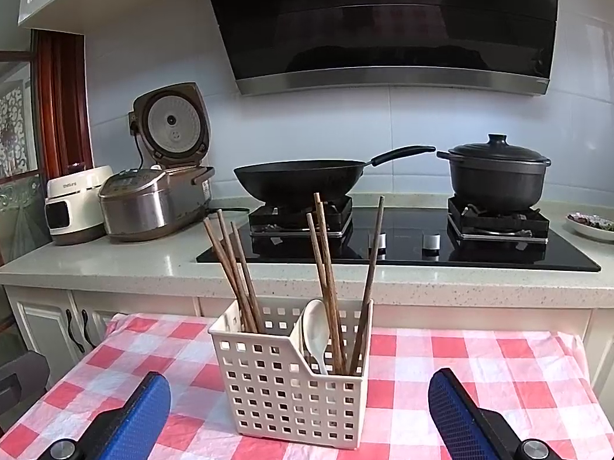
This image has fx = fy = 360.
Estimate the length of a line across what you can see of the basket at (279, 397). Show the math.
Physical size ≈ 16.0 cm
Opposite edges: (278, 439), (295, 298)
Apparent size = √((295 − 278)² + (439 − 298)²) = 142 px
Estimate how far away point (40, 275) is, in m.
0.757
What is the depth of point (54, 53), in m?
1.014
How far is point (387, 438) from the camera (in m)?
0.374
